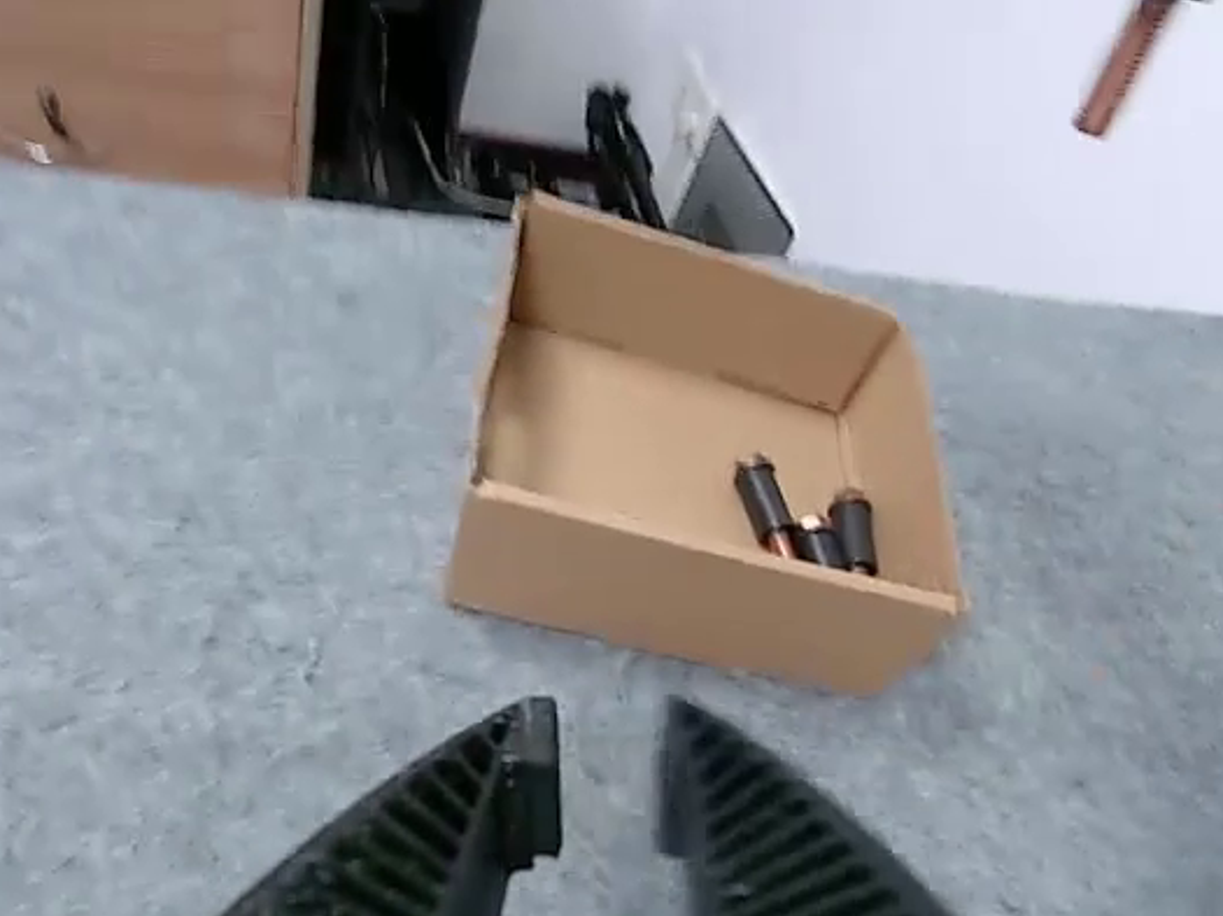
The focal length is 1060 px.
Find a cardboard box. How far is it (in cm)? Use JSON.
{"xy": [660, 357], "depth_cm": 52.5}
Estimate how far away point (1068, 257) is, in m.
0.820
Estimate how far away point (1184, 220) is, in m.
0.731
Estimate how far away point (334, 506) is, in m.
0.417
